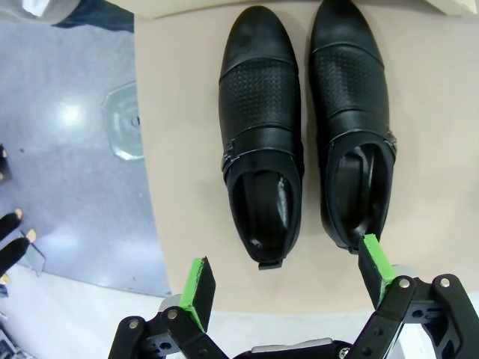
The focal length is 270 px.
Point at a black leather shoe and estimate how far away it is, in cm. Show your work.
Position in the image: (260, 101)
Endpoints: (222, 139), (300, 135)
Size in pixels = sqrt((300 - 222)**2 + (139 - 135)**2) = 78 px
Physical size ~ 7.7 cm
Depth = focal length * physical size / size in pixels = 270 * 7.7 / 78 = 26.7 cm
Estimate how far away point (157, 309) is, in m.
1.68
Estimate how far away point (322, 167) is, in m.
0.25
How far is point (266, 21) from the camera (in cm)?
24.7
